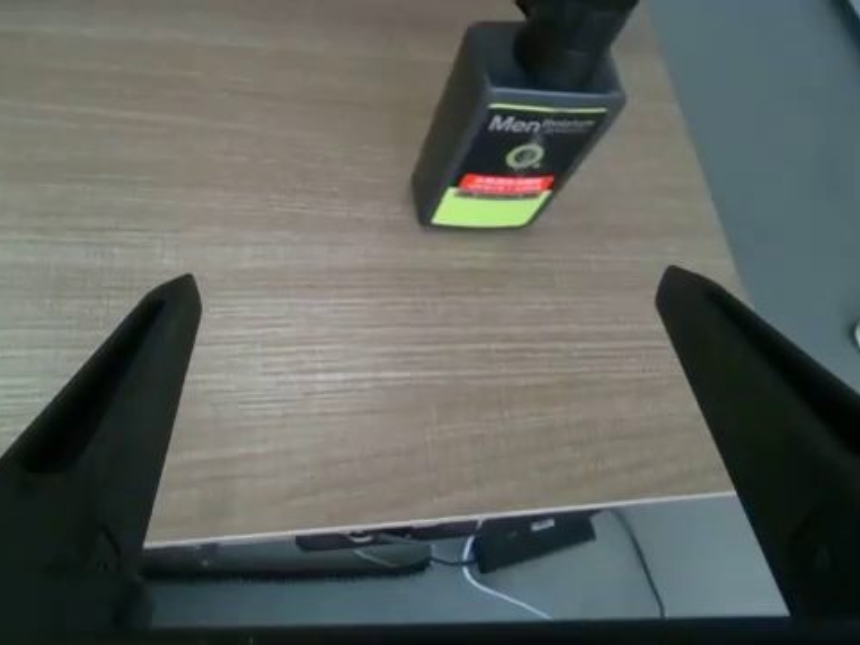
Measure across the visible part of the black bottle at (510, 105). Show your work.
Physical size ≈ 6.9 cm
Endpoints: (448, 82), (599, 138)
Size in pixels = √((599 - 448)² + (138 - 82)²) = 161 px
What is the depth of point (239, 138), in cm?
31.2
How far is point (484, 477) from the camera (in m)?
0.265
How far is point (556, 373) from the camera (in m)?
0.293
